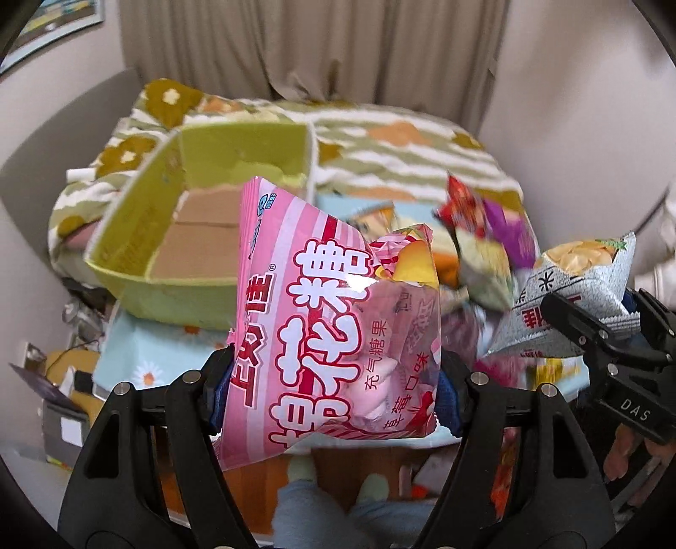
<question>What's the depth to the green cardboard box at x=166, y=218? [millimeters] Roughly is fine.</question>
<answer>about 352 mm</answer>
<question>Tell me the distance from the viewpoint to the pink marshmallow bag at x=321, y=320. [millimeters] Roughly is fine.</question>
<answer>about 80 mm</answer>
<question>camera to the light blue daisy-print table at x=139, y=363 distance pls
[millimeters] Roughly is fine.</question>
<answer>about 247 mm</answer>
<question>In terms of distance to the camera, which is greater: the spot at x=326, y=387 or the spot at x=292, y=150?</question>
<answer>the spot at x=292, y=150</answer>
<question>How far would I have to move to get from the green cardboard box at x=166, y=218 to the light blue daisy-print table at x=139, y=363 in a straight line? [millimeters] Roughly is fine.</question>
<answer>about 229 mm</answer>
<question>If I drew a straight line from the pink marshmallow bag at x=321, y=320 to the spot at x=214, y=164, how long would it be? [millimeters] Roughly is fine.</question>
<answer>about 441 mm</answer>
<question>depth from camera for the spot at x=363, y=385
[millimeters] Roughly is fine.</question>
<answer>about 76 mm</answer>
